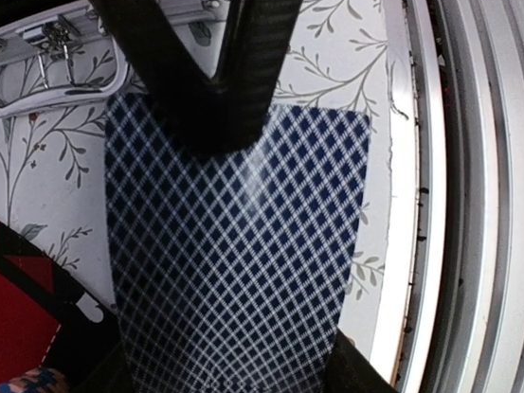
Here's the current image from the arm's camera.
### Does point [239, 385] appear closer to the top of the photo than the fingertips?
No.

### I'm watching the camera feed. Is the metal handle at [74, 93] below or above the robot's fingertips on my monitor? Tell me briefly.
The metal handle at [74, 93] appears above the robot's fingertips in the image.

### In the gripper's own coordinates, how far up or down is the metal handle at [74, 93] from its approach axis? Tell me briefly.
It's 6 centimeters up.

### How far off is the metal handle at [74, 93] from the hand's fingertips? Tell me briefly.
That's about 13 centimeters.

